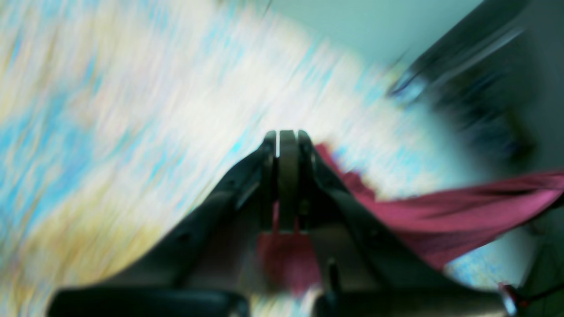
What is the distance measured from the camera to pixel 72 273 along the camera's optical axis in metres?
0.20

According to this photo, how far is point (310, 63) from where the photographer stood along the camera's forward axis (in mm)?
628

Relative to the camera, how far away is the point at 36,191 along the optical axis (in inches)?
8.59

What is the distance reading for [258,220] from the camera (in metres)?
0.10

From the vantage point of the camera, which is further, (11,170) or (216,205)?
(11,170)

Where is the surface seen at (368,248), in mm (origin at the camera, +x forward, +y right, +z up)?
(60, 21, -22)

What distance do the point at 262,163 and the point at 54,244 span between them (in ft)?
0.77

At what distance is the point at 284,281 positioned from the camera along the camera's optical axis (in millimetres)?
293

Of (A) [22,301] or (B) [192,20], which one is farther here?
(B) [192,20]

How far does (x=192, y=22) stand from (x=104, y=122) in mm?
287

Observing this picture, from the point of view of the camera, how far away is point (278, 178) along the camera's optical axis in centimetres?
9.9

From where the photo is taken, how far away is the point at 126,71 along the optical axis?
1.082ft

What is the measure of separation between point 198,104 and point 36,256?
0.25 metres

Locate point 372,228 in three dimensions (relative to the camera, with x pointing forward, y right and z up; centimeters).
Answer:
(6.8, 2.4, -1.9)

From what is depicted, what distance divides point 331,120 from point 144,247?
427 mm

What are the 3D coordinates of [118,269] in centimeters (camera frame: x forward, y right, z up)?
(22.1, -15.6, -10.2)

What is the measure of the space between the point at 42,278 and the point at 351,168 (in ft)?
1.48

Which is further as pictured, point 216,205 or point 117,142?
point 117,142

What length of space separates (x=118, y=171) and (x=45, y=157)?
0.208 ft

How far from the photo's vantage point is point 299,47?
25.35 inches

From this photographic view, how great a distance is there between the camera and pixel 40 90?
0.26 meters

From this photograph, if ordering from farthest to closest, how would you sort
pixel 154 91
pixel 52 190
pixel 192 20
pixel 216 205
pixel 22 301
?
pixel 192 20 > pixel 154 91 > pixel 52 190 > pixel 22 301 > pixel 216 205

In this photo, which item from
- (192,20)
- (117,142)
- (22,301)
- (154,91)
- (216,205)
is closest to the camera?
(216,205)
